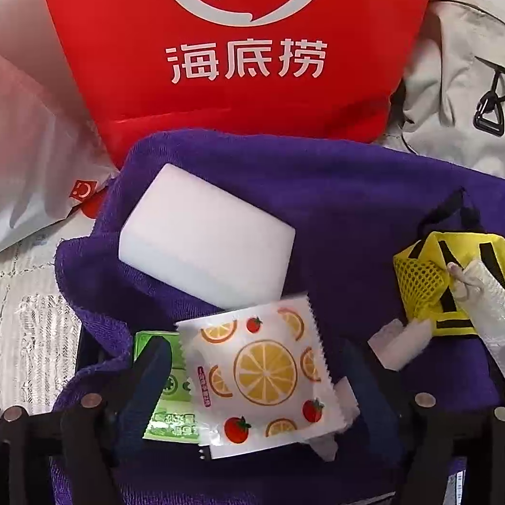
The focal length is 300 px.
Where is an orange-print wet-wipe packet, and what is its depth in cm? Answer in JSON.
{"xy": [263, 373], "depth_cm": 12.1}
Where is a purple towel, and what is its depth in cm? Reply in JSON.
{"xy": [359, 219], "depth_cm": 19.9}
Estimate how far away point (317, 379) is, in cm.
12.0
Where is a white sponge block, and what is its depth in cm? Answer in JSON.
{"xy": [206, 243], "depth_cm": 14.1}
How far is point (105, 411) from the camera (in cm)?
6.7
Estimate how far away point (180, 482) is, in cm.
9.9
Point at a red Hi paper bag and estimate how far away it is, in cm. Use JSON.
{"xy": [239, 28], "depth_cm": 12.6}
